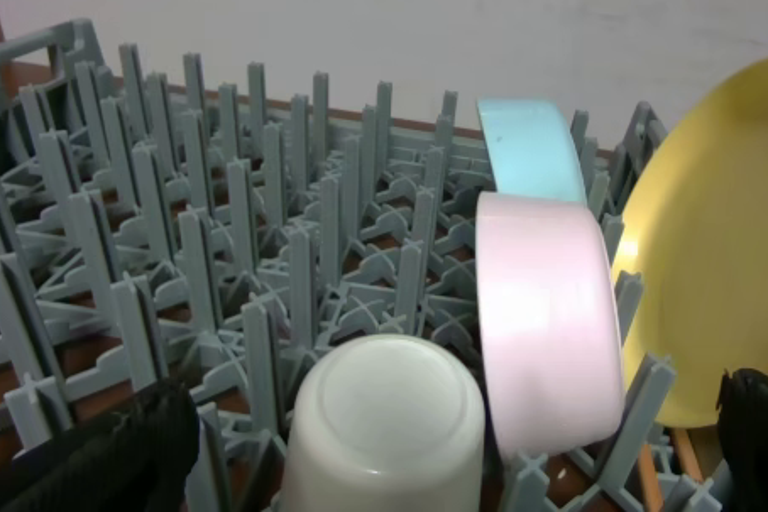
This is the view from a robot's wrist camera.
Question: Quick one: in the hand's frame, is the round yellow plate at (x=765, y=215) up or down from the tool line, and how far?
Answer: 4.7 centimetres down

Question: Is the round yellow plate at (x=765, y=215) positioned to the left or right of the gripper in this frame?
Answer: Right

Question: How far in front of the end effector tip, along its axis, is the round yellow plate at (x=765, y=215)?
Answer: 16.5 centimetres

